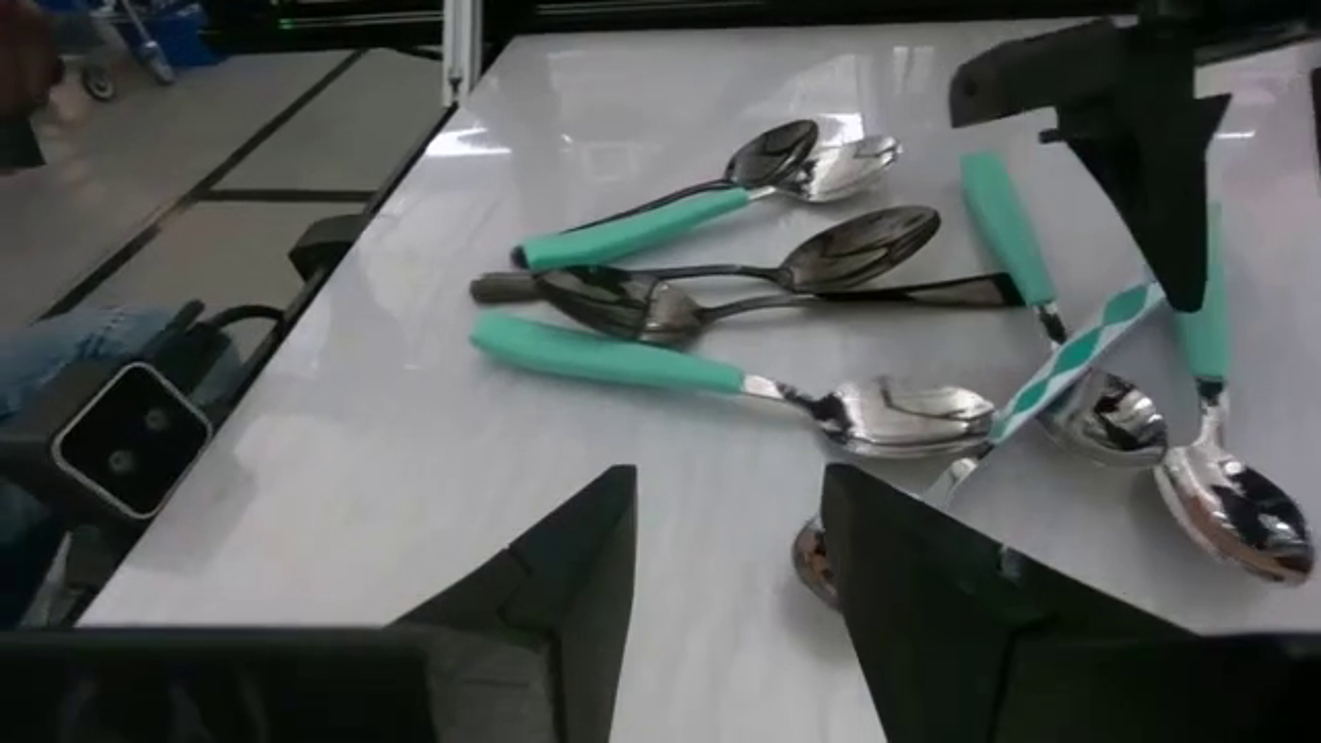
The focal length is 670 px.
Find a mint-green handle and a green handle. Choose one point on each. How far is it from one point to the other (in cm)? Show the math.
Mint-green handle: at (589, 246), depth: about 30.1 cm
Green handle: at (562, 351), depth: about 25.6 cm
Gap across the image: about 4.9 cm
Depth gap = 30.1 - 25.6 = 4.5 cm
Distance = sqrt(gap across the image^2 + depth gap^2) = sqrt(4.9^2 + 4.5^2) = 6.7 cm
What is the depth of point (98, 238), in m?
2.076
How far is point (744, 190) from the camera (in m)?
0.320
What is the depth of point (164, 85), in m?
2.904
